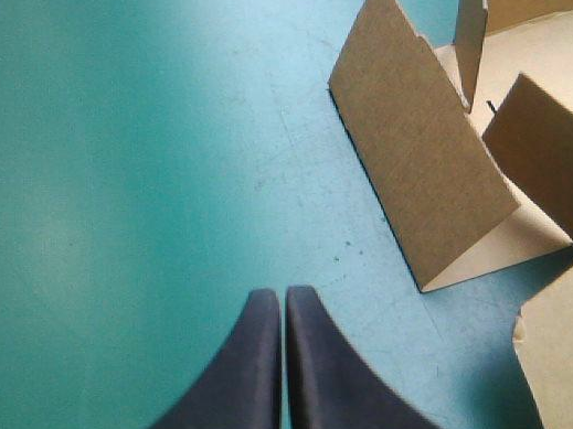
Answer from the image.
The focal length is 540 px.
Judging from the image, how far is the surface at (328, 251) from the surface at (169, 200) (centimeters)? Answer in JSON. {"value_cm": 12.4}
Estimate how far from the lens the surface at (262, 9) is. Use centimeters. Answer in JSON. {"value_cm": 48.8}
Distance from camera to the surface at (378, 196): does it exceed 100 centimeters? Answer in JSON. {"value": false}
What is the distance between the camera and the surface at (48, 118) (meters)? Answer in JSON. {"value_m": 0.446}
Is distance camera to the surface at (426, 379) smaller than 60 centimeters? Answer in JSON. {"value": true}
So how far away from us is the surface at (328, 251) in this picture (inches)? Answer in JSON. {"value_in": 14.7}
